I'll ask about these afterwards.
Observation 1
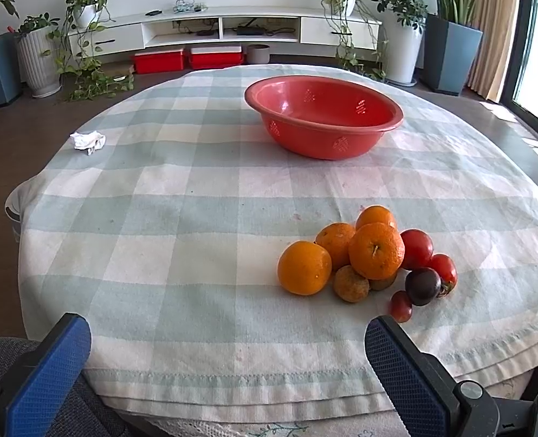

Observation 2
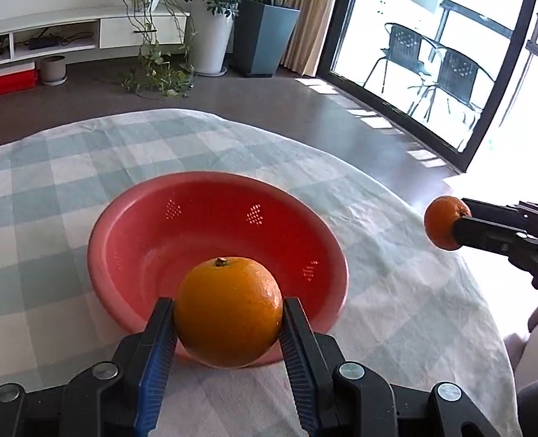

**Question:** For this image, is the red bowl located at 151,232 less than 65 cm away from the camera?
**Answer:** Yes.

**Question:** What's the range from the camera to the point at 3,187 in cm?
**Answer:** 31.7 cm.

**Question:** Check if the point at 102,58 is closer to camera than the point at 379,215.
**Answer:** No.

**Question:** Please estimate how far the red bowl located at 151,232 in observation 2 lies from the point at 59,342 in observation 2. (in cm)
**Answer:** 13.8 cm.

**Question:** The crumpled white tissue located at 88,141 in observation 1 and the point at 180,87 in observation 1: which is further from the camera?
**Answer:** The point at 180,87 in observation 1.

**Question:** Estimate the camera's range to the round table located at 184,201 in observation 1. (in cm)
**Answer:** 33.7 cm.

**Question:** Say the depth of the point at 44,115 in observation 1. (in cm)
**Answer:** 168.0 cm.

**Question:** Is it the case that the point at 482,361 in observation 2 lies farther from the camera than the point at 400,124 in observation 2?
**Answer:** No.

